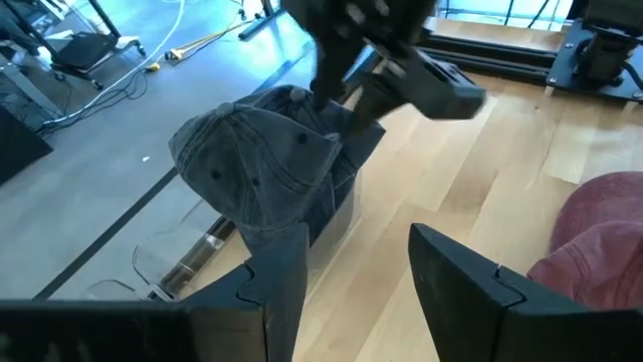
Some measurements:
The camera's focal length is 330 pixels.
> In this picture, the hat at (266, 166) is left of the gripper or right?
left
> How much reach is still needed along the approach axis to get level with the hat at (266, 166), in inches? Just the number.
8.1
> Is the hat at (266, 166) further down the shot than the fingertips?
no
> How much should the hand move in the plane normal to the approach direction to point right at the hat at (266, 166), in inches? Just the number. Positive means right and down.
[-2.6, 1.4]
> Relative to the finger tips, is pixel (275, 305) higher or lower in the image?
lower
